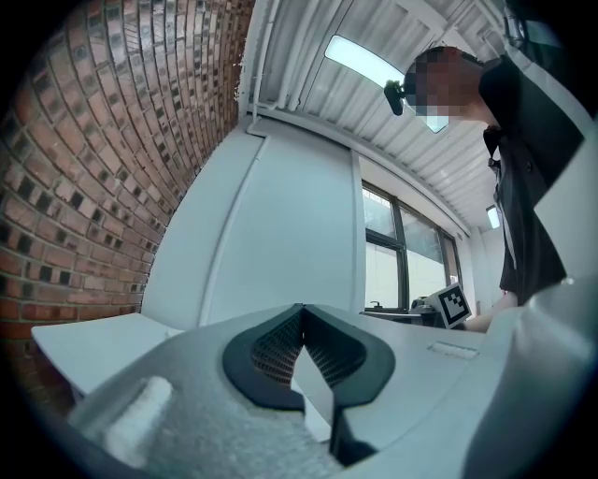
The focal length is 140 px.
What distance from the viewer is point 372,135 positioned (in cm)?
142.9

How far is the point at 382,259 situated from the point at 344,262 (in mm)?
852

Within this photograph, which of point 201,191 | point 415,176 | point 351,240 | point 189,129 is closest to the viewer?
point 189,129

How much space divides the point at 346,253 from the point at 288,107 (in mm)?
1461

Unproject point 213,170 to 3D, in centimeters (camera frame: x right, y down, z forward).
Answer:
(-64.2, -47.4, 89.5)

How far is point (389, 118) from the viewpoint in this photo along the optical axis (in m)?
1.176

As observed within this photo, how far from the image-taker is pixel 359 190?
4.092 feet

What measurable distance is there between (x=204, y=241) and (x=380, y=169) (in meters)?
2.009

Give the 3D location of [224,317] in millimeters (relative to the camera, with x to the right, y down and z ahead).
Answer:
(-400, 437, 631)

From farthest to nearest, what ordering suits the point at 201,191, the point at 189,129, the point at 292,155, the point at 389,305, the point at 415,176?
1. the point at 415,176
2. the point at 389,305
3. the point at 292,155
4. the point at 201,191
5. the point at 189,129

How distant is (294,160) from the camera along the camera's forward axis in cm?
116.0

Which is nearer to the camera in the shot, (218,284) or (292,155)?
(218,284)

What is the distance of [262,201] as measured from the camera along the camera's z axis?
0.928m

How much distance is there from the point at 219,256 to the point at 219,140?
3.131 feet

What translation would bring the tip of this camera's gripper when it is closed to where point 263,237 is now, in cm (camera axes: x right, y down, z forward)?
(-23.2, -4.0, 73.9)

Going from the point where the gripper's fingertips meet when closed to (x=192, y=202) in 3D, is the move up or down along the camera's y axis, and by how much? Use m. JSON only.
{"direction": "up", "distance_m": 0.263}

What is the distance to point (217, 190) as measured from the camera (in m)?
0.856

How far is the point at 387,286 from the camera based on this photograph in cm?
140.1

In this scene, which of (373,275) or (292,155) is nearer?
(292,155)

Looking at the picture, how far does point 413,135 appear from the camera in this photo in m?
1.245

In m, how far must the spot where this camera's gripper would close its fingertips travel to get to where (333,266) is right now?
0.855

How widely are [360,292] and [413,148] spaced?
195.3cm

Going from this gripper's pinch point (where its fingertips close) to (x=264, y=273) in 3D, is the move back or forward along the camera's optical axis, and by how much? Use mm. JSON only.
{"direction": "forward", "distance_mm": 668}

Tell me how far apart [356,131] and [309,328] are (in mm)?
2008

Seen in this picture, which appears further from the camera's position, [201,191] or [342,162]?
[342,162]

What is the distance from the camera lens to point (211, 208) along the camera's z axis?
0.806 m

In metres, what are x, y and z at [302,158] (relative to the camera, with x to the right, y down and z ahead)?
(0.016, -0.698, 1.199)
